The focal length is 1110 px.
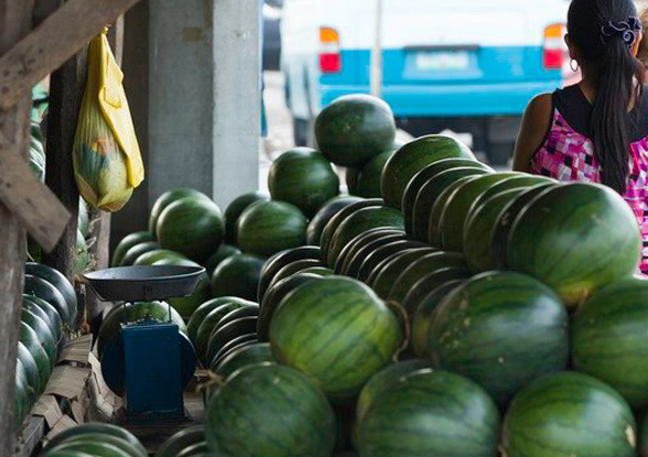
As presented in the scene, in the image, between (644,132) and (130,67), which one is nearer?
(644,132)

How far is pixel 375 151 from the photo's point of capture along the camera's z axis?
18.2 ft

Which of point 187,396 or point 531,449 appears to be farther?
point 187,396

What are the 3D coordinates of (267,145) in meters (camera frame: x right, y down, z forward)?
(-0.81, -1.18, 15.91)

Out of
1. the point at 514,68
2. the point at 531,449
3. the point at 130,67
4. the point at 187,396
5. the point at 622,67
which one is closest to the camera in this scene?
the point at 531,449

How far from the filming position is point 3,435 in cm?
281

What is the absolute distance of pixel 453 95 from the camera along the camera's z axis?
12.0 meters

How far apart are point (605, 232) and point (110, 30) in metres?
3.63

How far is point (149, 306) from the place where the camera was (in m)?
4.80

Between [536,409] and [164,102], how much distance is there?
511 cm

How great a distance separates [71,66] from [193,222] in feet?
4.10

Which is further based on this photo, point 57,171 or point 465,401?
point 57,171

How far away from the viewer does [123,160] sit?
497cm

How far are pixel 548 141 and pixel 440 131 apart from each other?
28.4 feet

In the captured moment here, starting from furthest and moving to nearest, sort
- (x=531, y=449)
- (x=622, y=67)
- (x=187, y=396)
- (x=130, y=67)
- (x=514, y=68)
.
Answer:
1. (x=514, y=68)
2. (x=130, y=67)
3. (x=187, y=396)
4. (x=622, y=67)
5. (x=531, y=449)

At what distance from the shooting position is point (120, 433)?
291 cm

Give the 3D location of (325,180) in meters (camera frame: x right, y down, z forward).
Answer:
(0.01, -0.25, 5.70)

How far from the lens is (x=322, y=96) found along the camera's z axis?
474 inches

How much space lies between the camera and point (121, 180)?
4.96 metres

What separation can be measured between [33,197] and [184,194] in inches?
138

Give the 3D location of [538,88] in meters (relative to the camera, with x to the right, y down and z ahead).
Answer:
(2.25, -1.47, 11.81)

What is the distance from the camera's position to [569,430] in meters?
2.45

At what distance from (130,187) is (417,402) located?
2828 mm
